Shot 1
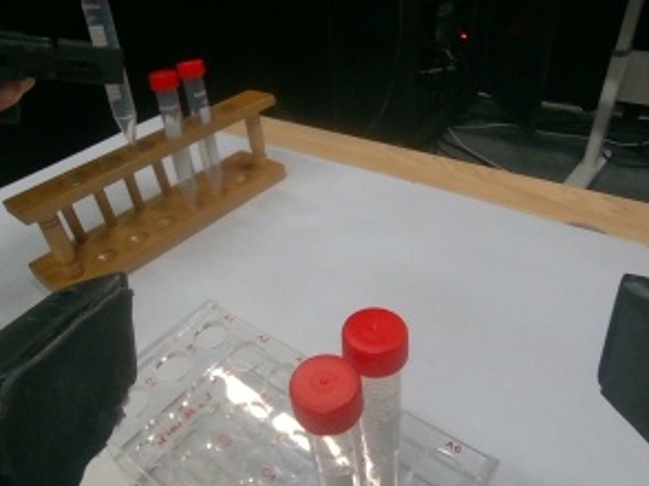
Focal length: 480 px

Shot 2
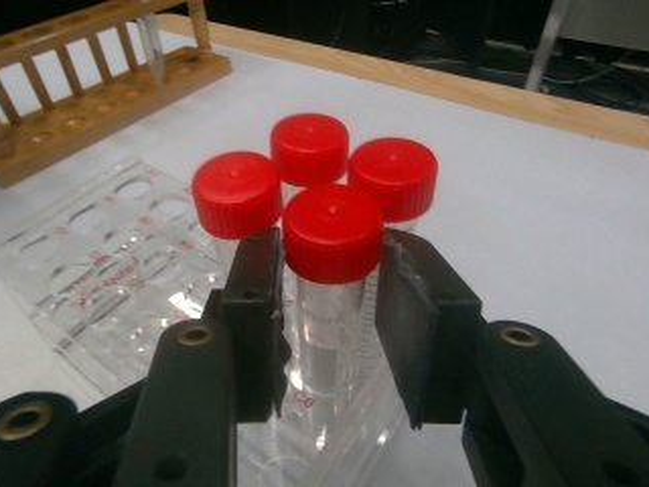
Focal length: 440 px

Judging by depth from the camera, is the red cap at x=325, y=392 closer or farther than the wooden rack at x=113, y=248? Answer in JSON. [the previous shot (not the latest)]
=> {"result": "closer"}
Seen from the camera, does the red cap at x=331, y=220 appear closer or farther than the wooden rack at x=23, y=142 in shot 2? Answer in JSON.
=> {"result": "closer"}
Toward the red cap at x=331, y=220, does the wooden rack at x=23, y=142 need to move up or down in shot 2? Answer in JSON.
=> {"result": "down"}
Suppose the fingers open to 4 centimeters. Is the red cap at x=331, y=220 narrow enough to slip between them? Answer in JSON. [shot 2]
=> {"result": true}
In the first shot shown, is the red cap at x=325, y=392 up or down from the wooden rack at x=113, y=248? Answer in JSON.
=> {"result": "down"}
